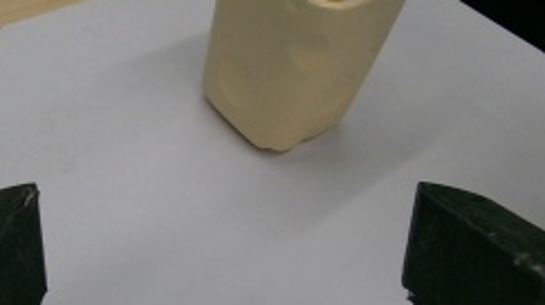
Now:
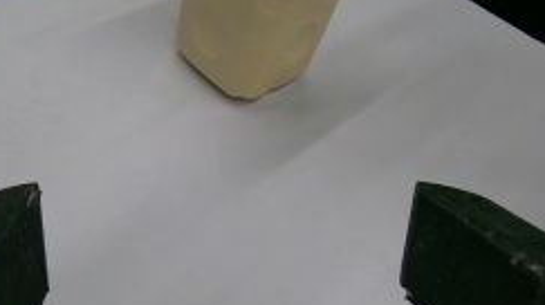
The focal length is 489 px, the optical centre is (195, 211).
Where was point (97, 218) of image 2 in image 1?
[105, 284]
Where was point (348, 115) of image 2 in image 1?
[387, 170]
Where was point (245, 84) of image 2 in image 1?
[275, 135]
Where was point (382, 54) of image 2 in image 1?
[425, 101]
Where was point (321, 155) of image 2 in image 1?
[356, 216]
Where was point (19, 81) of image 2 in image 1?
[32, 126]
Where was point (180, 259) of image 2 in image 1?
out of view
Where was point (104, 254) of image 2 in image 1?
out of view
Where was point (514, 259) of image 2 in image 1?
on the gripper
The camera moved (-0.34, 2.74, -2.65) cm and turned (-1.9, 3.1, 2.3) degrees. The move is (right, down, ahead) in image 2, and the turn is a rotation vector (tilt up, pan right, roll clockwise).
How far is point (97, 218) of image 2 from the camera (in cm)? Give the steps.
Match in image 1: (105, 284)
Lens distortion: small
Without the rotation = (105, 284) rotated by (1.9, -3.1, -2.3) degrees = (81, 272)
Parallax in y = 272 - 218 = 54 px
Pixels from centre = 272 - 211 = 61 px
Depth = (focal length · move down - pixels from centre · move ahead) / parallax = (489 · 2.74 - 61 · (-2.65)) / 54 = (1339.86 - (-161.65)) / 54 = 1501.51 / 54 = 27.8 cm
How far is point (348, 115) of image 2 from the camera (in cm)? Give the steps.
Match in image 1: (387, 170)
Lens distortion: small
Without the rotation = (387, 170) rotated by (1.9, -3.1, -2.3) degrees = (356, 148)
Parallax in y = 148 - 115 = 33 px
Pixels from centre = 148 - 211 = -63 px
Depth = (focal length · move down - pixels from centre · move ahead) / parallax = (489 · 2.74 - (-63) · (-2.65)) / 33 = (1339.86 - 166.95) / 33 = 1172.91 / 33 = 35.5 cm
